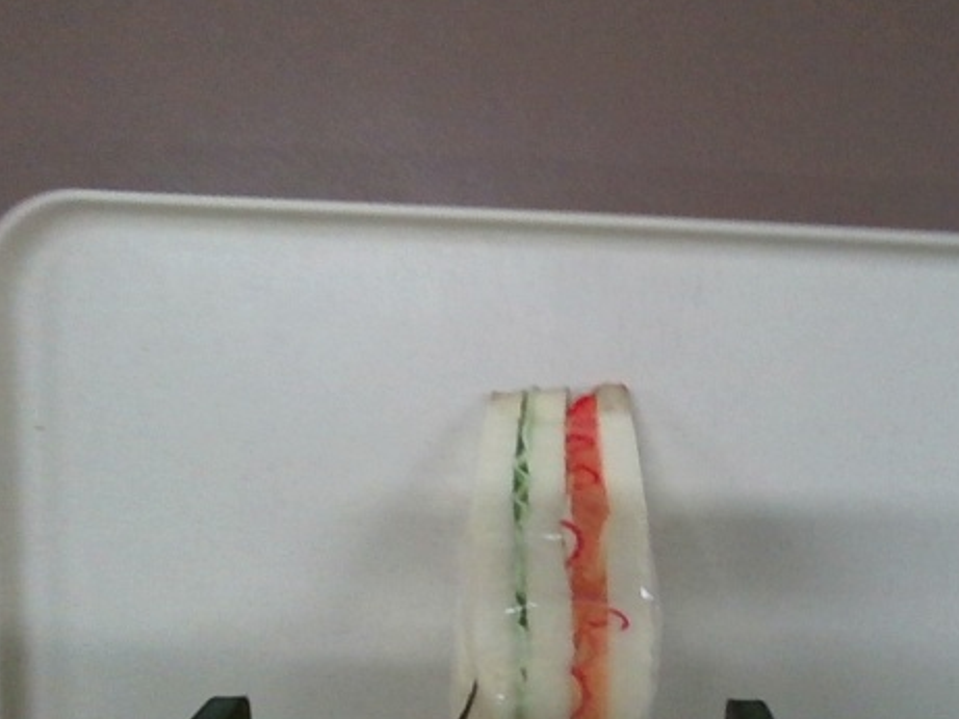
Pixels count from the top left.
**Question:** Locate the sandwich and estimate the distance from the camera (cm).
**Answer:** 556,653, 20 centimetres

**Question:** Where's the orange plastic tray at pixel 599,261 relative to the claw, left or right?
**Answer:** There isn't an orange plastic tray in this view.

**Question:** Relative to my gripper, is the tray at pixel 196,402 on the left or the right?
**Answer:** The answer is left.

